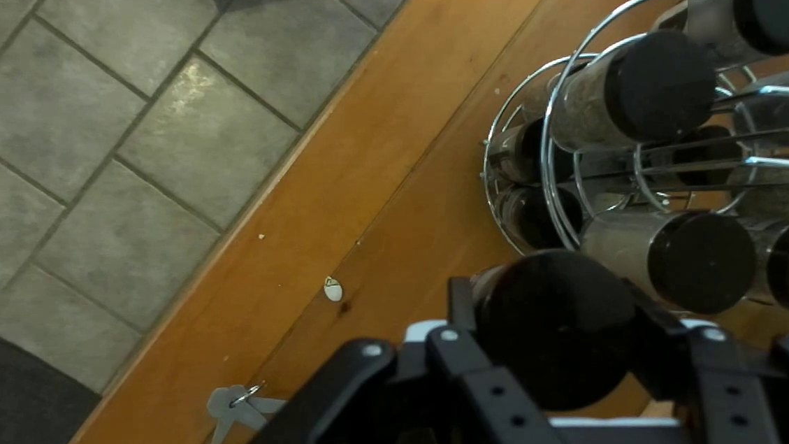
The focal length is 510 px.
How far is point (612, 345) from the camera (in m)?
0.14
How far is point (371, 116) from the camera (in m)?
0.42
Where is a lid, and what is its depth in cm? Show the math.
Position in the image: (558, 341)
Edge pixels: (504, 266), (621, 381)
Apparent size = √((621 - 504)² + (381 - 266)²) = 164 px
Real size ≈ 4.5 cm
Distance = focal length · real size / apparent size = 510 · 4.5 / 164 = 14.0 cm
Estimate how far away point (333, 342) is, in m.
0.43
